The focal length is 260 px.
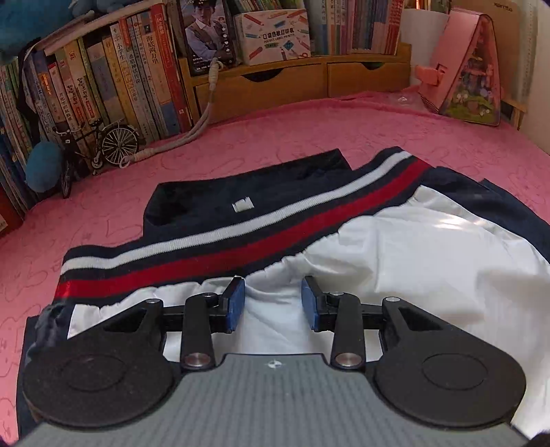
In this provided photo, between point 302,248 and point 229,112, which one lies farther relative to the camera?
point 229,112

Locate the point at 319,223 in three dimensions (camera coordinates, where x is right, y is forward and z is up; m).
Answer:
(0.029, 0.167, 0.000)

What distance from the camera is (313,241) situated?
0.159 m

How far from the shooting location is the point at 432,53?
14.63 inches

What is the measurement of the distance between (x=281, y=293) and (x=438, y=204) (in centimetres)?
13.4

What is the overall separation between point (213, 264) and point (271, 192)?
2.88 inches

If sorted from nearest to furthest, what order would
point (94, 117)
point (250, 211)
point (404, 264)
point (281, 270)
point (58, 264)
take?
point (404, 264), point (281, 270), point (250, 211), point (58, 264), point (94, 117)

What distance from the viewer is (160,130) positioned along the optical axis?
378mm

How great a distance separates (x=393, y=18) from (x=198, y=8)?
41.7 centimetres

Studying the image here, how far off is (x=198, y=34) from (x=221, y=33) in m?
0.038

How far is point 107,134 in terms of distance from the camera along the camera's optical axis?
31.9cm

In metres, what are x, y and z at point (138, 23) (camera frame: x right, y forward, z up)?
(-0.202, 0.253, 0.295)

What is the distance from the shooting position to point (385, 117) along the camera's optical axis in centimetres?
36.9

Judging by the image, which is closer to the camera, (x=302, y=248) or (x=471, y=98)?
(x=302, y=248)

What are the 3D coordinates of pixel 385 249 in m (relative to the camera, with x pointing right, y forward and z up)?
(0.060, 0.128, -0.014)

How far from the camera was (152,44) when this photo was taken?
0.285 m

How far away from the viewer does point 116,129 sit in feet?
1.068

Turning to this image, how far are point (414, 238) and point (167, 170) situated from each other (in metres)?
0.291

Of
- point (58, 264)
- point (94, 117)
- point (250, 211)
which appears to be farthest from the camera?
point (94, 117)

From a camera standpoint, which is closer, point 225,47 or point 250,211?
point 250,211

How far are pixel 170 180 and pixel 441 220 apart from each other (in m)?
0.279

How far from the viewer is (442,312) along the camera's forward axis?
0.101 metres

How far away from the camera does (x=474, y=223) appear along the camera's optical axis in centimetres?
13.2
